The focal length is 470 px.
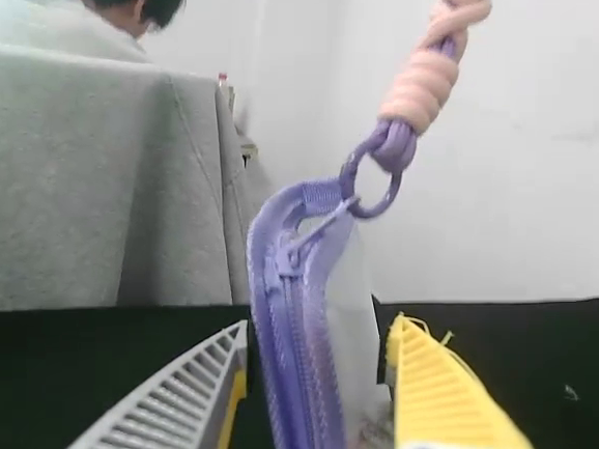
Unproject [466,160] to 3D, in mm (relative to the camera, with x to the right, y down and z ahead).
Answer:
(393, -151, 1122)

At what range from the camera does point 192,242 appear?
1.833ft

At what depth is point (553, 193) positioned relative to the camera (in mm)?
893

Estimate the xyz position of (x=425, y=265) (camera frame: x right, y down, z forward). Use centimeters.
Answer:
(33.1, 10.9, 125.5)

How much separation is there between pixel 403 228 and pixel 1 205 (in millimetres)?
1082

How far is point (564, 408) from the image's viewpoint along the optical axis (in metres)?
0.430

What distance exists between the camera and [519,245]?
964mm

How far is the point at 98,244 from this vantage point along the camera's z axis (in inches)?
19.49

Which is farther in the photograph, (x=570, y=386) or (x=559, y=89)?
(x=559, y=89)

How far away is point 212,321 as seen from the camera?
17.98 inches

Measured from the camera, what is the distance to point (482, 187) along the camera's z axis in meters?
1.069

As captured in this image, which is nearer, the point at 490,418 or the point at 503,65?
the point at 490,418

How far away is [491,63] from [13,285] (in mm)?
1013

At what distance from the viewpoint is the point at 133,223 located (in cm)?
51.5

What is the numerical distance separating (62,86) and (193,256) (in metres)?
0.231

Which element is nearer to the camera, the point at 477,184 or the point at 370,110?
the point at 477,184

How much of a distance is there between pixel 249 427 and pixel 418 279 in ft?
3.283

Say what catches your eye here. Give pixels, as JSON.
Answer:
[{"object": "ring", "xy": [372, 194]}]
